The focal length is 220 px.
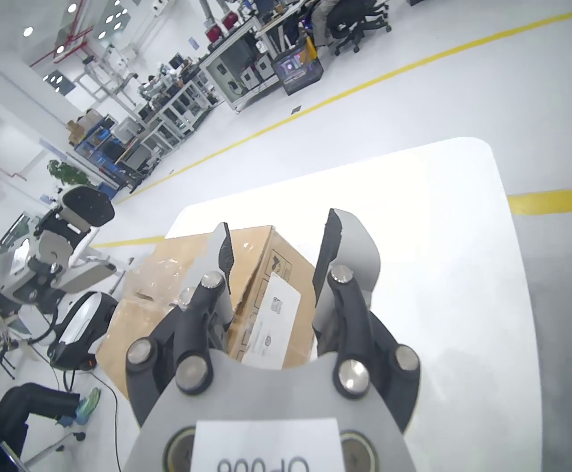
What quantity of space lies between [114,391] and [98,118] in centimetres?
584.5

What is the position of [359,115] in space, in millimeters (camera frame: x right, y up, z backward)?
(656, 891, -1626)

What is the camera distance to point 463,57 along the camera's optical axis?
1320 mm

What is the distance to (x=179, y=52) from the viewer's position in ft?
16.490

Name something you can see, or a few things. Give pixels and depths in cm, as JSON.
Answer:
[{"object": "white label", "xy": [272, 322], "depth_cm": 24.9}, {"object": "box", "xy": [252, 259], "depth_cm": 25.1}, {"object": "white counter", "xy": [447, 268], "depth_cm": 27.0}]

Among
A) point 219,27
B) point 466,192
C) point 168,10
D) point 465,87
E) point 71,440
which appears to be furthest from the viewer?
point 168,10

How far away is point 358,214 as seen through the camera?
398mm

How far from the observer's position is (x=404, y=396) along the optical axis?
0.057 meters

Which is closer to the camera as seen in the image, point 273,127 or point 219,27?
point 273,127

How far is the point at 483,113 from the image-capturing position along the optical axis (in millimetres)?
1024

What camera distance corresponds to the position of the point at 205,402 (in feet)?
0.171

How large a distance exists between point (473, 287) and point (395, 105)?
5.444ft

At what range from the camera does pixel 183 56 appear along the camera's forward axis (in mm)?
5013

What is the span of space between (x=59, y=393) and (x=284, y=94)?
12.459ft

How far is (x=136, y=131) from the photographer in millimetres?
5073

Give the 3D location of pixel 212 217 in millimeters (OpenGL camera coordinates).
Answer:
(-219, 40, -737)

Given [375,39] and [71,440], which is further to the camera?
[375,39]

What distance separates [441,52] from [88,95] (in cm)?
721.9
